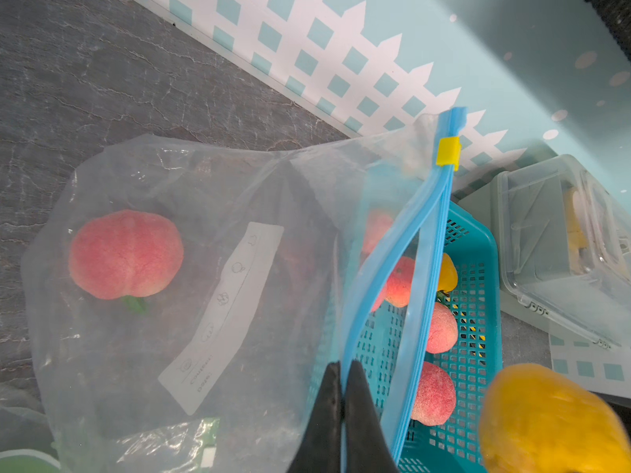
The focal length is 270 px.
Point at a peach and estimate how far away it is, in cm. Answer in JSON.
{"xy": [127, 252], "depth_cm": 25.1}
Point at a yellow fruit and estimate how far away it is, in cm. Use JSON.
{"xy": [548, 427], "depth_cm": 13.2}
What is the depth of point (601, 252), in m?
0.37
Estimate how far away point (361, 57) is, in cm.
39.5
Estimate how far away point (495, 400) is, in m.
0.15
